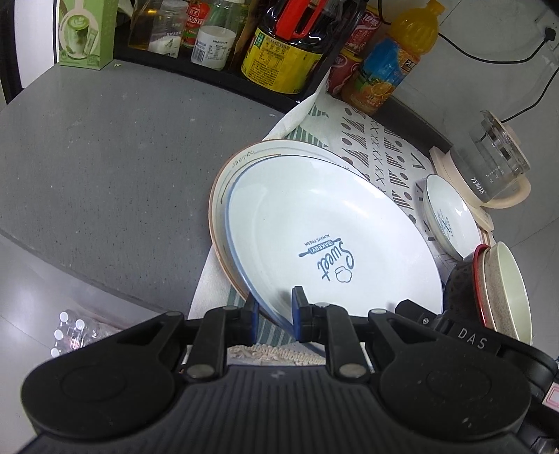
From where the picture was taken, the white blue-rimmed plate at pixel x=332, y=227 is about 8.6 in away.
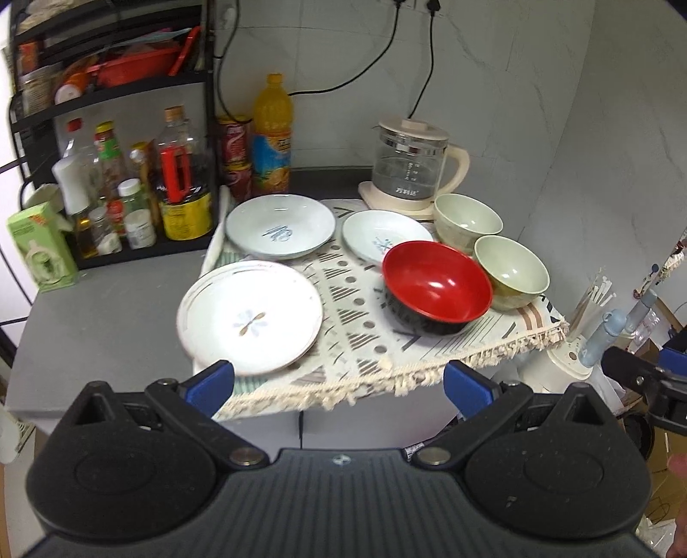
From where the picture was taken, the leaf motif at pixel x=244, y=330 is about 16.5 in away.
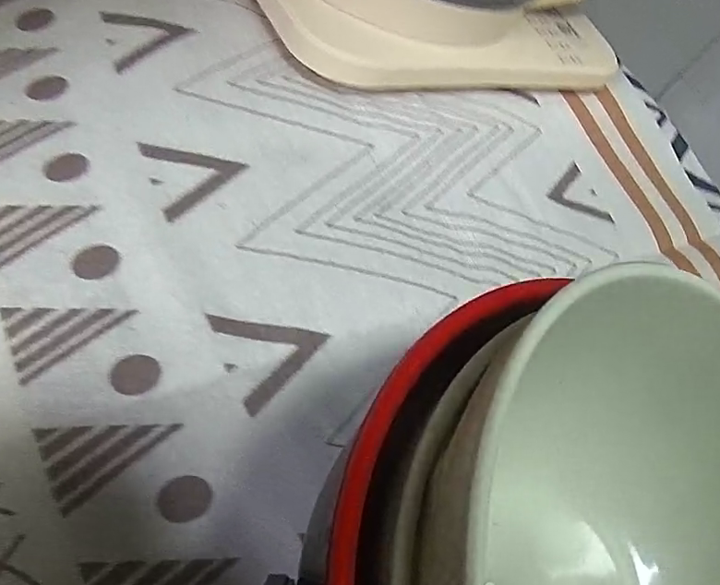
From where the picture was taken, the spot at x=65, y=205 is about 9.4 in away.
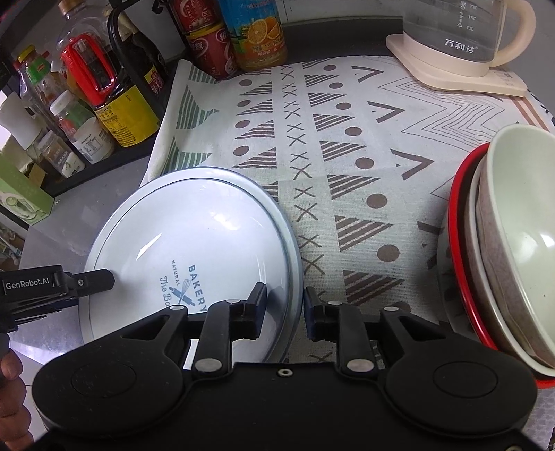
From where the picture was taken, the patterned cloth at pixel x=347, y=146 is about 9.6 in away.
